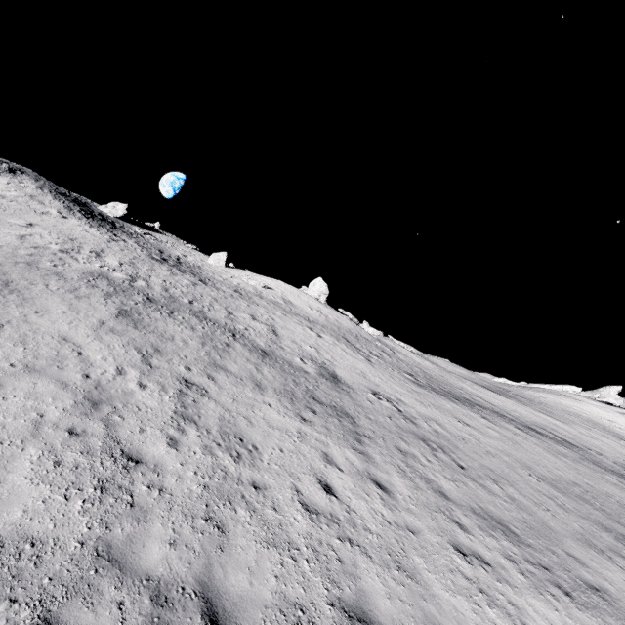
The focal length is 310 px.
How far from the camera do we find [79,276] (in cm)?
1638

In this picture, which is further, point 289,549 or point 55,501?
point 289,549

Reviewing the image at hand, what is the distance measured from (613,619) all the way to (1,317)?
1867 cm

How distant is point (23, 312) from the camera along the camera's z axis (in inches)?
418

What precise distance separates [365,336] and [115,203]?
39158 millimetres

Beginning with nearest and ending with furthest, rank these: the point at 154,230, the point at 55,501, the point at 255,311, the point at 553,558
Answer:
the point at 55,501, the point at 553,558, the point at 255,311, the point at 154,230

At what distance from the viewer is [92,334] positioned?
36.6ft

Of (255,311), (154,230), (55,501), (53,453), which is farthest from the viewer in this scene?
(154,230)

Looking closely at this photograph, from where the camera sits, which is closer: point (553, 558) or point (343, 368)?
point (553, 558)

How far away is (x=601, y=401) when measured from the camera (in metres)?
66.4

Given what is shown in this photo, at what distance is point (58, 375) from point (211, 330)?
8.66 meters

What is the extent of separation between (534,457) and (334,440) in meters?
14.2

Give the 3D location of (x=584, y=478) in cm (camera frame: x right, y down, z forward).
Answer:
(1528, 930, 1756)

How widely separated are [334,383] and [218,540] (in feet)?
36.8

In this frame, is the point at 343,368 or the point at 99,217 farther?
the point at 99,217

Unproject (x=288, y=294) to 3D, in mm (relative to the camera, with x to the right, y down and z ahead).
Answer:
(-3041, -2296, 39719)

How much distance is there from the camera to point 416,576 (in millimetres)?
6590

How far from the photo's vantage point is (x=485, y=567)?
7.63 m

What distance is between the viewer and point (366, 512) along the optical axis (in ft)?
26.0

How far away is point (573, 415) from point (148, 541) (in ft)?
199

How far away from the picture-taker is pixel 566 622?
6953 millimetres

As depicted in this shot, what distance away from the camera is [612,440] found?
1538 inches

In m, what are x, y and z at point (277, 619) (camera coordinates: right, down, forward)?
(-0.53, 4.68, 4.76)
